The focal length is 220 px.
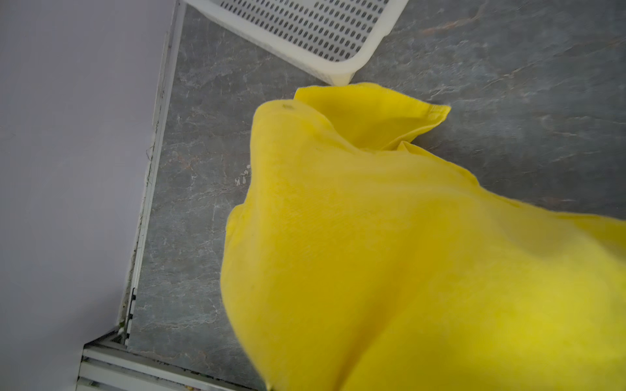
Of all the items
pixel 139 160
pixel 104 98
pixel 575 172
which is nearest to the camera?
pixel 575 172

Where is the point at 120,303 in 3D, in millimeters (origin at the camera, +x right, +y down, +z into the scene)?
(-368, 194, 411)

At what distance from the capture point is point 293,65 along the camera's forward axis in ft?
1.145

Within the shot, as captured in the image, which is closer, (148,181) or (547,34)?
(547,34)

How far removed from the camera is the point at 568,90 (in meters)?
0.285

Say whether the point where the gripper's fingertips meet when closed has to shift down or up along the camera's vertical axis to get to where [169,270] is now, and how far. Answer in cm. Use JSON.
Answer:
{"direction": "down", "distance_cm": 6.6}

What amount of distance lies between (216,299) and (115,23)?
44.3cm

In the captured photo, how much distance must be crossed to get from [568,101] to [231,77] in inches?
18.92

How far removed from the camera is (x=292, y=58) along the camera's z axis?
239 mm

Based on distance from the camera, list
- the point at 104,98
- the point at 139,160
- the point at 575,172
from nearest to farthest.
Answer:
the point at 575,172 < the point at 104,98 < the point at 139,160

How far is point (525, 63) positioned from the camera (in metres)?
0.296

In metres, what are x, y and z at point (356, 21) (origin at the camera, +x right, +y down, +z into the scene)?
(0.060, -0.242, 0.331)

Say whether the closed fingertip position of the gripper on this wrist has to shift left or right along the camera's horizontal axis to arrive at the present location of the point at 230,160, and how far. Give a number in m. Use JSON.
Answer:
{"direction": "left", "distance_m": 0.138}

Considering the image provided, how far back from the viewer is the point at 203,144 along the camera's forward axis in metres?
0.363

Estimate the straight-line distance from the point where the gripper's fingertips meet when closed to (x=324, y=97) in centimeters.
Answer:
27.5

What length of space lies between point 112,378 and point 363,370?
1.572 feet

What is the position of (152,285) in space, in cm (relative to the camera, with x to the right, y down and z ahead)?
(-26.5, 14.1, 35.5)

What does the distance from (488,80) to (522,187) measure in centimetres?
14.2

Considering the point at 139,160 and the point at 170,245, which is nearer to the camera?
the point at 170,245

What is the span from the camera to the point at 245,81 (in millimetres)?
361

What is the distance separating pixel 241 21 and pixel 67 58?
0.265 m

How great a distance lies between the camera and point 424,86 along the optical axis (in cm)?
31.4

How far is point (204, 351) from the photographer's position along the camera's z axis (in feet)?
1.087

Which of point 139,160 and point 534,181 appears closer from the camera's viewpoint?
point 534,181

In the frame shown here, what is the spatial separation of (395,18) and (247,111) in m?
0.237

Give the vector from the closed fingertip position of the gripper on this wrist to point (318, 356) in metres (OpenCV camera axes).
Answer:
(0.001, -0.005, -0.028)

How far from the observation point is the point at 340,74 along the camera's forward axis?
22.6cm
